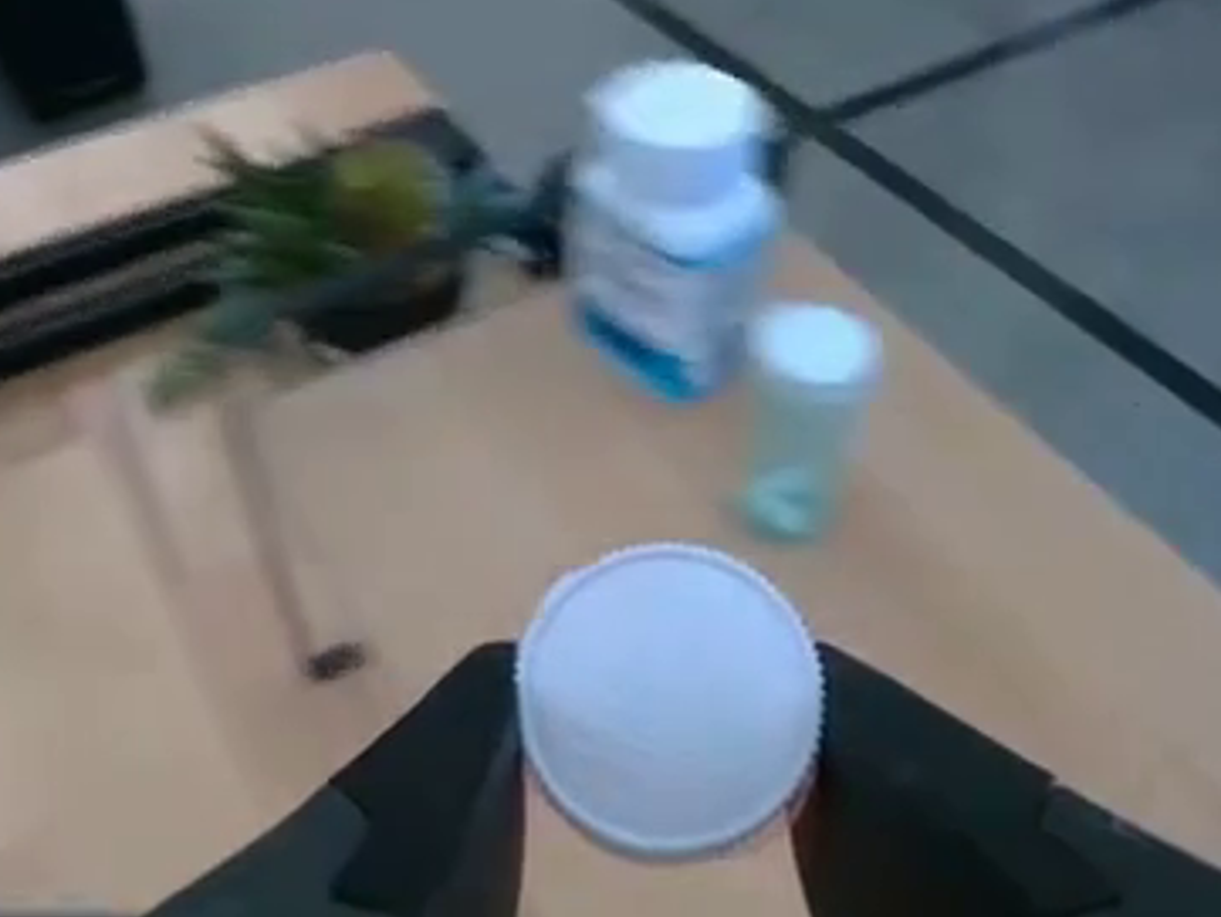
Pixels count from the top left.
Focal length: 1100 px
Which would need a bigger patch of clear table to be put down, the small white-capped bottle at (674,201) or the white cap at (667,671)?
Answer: The small white-capped bottle.
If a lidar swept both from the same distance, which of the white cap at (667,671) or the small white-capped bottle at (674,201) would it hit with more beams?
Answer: The small white-capped bottle.
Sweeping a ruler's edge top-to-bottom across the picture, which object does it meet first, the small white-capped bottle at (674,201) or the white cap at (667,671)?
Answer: The small white-capped bottle.
